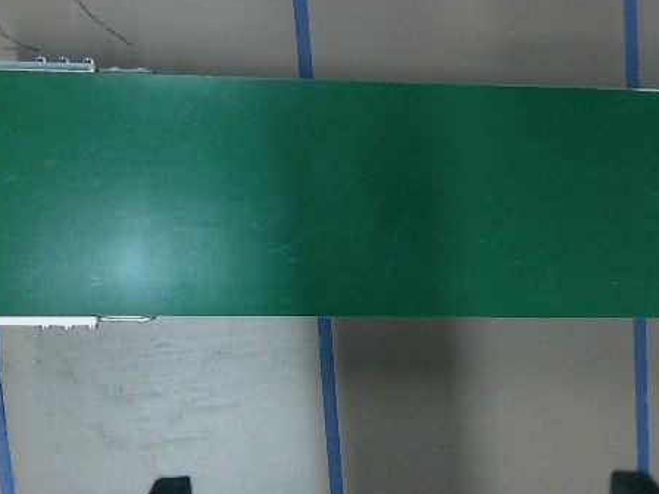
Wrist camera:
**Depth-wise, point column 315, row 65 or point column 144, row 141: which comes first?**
Point column 144, row 141.

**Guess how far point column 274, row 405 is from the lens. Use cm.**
About 51.7 centimeters.

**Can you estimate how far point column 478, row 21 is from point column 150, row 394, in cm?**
About 37.0 centimeters.

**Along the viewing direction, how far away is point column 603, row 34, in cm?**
About 50.5 centimeters.

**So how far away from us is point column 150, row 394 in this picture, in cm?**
About 51.2 centimeters.

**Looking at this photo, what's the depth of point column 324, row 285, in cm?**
About 43.8 centimeters.

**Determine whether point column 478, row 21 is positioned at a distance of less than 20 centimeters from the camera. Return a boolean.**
False

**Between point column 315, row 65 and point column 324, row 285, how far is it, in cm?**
About 16.9 centimeters.

